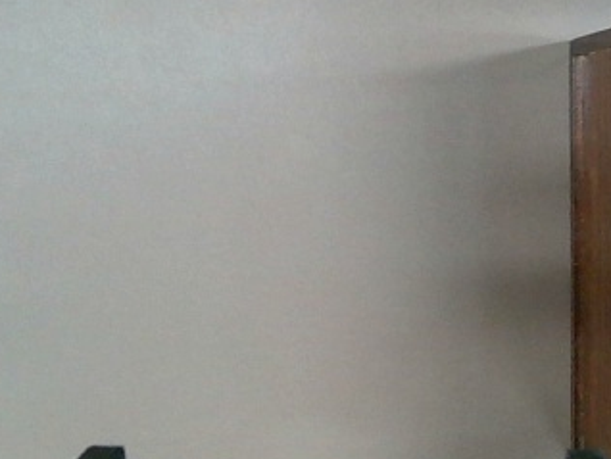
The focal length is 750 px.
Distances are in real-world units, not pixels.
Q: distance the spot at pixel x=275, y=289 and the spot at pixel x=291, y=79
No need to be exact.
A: about 17 cm
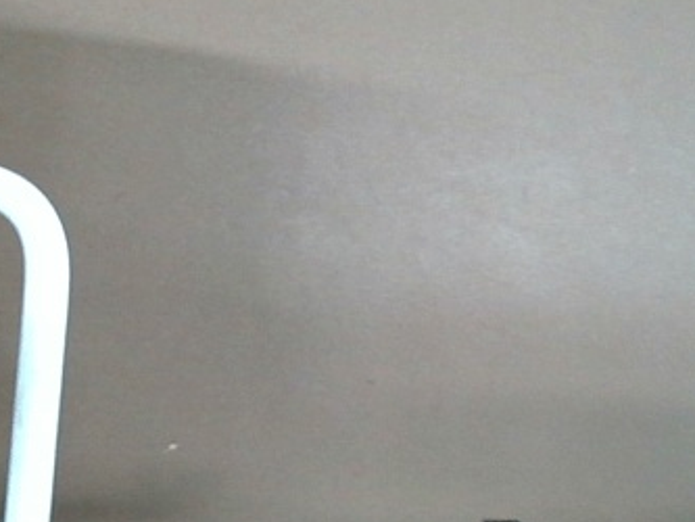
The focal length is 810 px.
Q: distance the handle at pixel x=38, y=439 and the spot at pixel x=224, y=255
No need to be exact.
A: about 16 cm
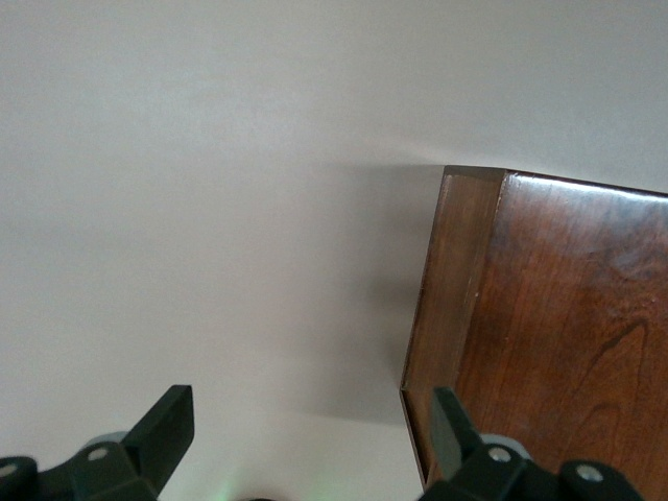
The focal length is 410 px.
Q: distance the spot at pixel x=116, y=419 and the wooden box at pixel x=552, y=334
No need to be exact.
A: about 65 cm
